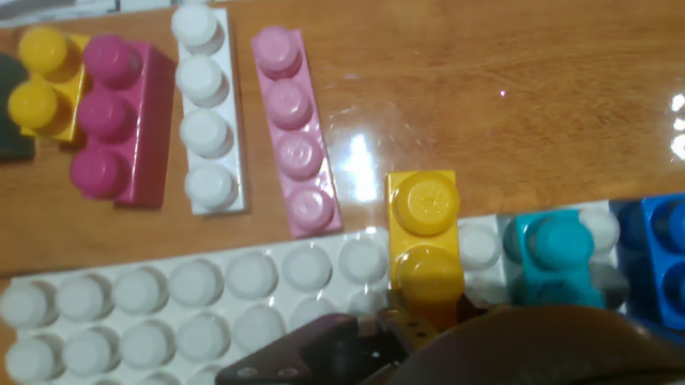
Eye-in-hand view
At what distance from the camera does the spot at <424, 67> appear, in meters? 0.309 m
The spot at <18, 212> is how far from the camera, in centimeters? 31.3 cm
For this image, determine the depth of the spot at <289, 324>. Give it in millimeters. 272 mm
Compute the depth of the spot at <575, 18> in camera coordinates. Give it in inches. 12.1 in
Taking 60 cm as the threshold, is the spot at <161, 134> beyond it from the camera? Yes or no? no
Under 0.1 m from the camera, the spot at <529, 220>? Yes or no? no
